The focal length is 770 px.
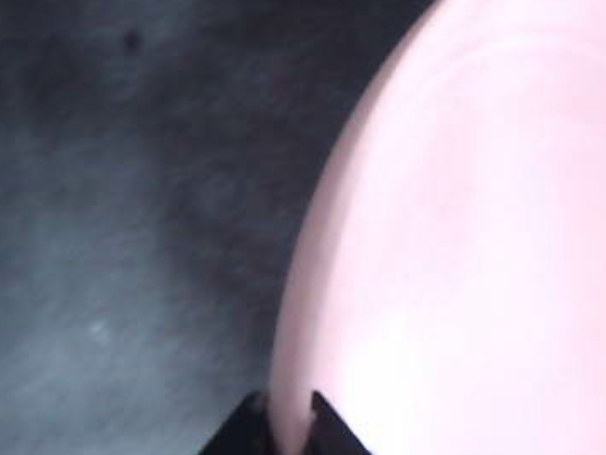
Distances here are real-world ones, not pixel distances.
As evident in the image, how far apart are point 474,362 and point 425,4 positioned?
12.3cm

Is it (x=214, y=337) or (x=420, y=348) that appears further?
(x=214, y=337)

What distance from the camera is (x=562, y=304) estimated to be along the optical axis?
18.7 cm

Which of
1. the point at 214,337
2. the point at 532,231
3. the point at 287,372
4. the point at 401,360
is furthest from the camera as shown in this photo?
the point at 214,337

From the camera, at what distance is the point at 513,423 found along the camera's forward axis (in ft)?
0.567

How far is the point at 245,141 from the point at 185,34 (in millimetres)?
32

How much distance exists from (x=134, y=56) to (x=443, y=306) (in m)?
0.099

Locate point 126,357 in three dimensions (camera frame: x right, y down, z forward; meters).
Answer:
(-0.046, 0.034, 0.200)

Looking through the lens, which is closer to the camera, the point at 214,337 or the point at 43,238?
the point at 43,238

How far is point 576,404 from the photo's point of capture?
0.626ft

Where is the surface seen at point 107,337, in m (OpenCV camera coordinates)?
(-0.050, 0.028, 0.197)

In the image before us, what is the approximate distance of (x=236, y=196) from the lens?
0.212 metres

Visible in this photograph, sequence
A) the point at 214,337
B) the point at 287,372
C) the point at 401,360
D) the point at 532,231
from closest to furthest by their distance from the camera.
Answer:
the point at 287,372 < the point at 401,360 < the point at 532,231 < the point at 214,337

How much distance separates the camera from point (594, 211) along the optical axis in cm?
19.5

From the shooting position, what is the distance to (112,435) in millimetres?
200

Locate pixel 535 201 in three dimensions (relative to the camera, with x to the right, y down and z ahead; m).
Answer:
(0.054, -0.006, 0.180)

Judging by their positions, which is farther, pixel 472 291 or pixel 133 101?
pixel 133 101

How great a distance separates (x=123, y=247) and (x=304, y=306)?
0.340 feet

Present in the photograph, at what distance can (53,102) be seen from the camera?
7.26 inches

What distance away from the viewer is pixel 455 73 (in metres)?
0.161

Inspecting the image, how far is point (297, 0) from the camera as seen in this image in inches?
8.53

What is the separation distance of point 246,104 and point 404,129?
7.1 cm

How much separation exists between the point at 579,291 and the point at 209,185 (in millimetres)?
98
